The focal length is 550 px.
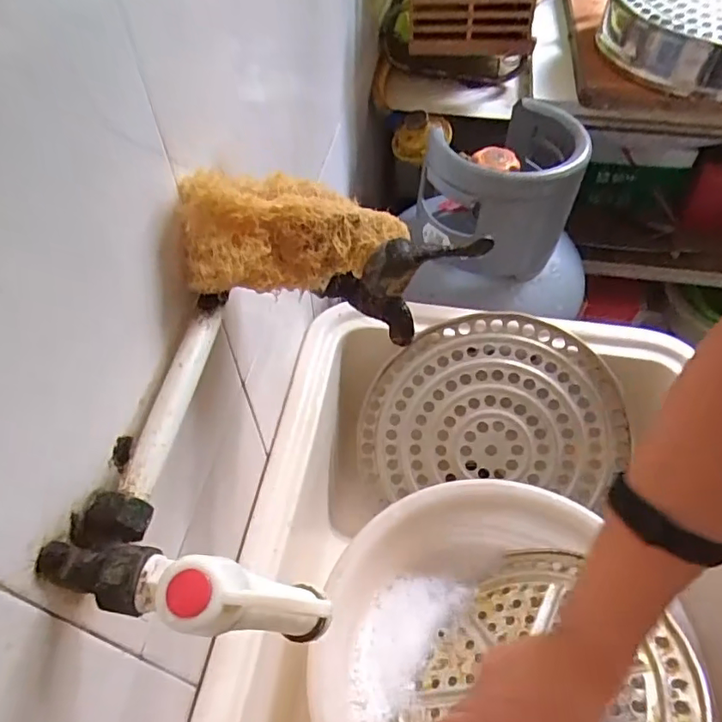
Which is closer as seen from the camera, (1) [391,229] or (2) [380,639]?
(1) [391,229]

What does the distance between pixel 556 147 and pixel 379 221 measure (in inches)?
19.62

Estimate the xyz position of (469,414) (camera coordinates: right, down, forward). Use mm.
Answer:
(124, 61, 633)

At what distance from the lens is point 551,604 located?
54.1cm

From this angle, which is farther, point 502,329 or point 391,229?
point 502,329

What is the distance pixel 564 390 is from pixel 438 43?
516mm

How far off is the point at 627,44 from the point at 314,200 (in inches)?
28.42

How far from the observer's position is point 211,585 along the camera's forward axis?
0.179 metres

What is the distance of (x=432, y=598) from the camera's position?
0.588 metres

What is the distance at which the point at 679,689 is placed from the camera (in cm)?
43.7

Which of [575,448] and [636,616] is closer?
[636,616]

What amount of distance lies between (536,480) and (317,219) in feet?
1.444

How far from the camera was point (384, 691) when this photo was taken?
53.3cm

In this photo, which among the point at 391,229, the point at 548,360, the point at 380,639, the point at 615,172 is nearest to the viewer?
the point at 391,229

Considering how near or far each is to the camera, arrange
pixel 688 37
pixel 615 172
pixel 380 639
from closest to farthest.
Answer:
pixel 380 639, pixel 688 37, pixel 615 172

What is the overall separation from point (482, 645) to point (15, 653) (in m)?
0.458

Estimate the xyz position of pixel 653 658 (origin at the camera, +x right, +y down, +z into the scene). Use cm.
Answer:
(24.5, 25.0, 46.1)

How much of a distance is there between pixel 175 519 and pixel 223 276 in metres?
0.169

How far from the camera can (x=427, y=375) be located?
637 mm

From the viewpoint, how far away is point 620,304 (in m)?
1.344

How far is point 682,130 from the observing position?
811 millimetres

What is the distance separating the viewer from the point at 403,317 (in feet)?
1.157

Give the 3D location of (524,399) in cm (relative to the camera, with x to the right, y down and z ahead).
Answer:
(18.5, 4.4, 62.6)
